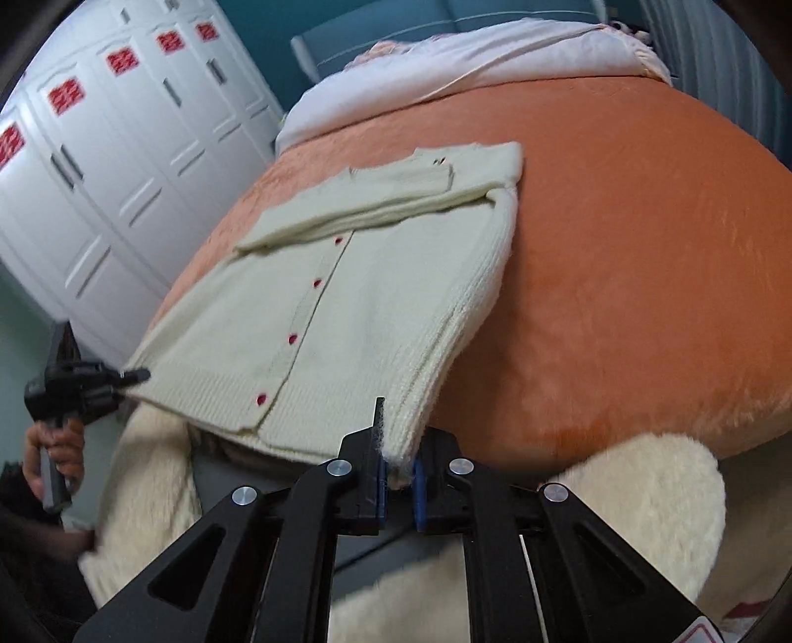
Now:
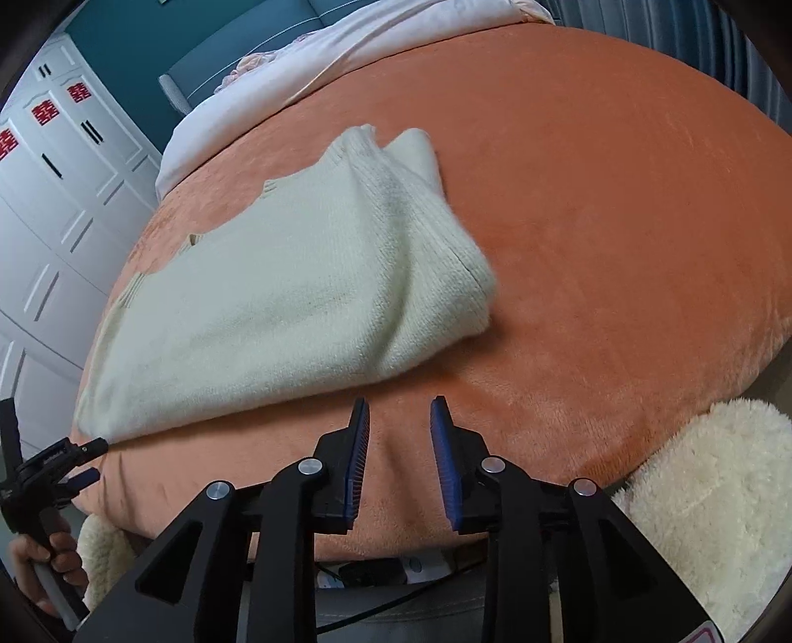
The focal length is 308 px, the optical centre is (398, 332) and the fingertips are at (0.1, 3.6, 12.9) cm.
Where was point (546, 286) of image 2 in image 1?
[571, 318]
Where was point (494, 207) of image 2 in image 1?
[557, 256]
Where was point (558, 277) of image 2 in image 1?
[581, 315]
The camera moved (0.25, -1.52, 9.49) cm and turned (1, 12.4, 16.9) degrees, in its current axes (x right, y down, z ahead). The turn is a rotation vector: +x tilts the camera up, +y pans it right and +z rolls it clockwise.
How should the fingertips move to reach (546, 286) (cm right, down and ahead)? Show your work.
Match in image 1: (571, 318)
Lens distortion: too large to triangulate
Depth by eye ≈ 14.5 cm
Right of the camera ≈ 7.6 cm
Down from the camera ≈ -2.4 cm
From the fingertips = (right, down, depth) − fingertips = (7.6, -2.4, 14.5) − (0.1, 3.6, 12.9) = (7.5, -6.0, 1.6) cm
Between the fingers? no
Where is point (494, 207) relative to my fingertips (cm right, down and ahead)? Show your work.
Match in image 1: (557, 256)
Lens distortion: too large to triangulate
Depth by eye ≈ 18.3 cm
Right of the camera ≈ 6.3 cm
Down from the camera ≈ -8.2 cm
From the fingertips = (right, down, depth) − fingertips = (6.3, -8.2, 18.3) − (0.1, 3.6, 12.9) = (6.2, -11.8, 5.4) cm
Between the fingers? no
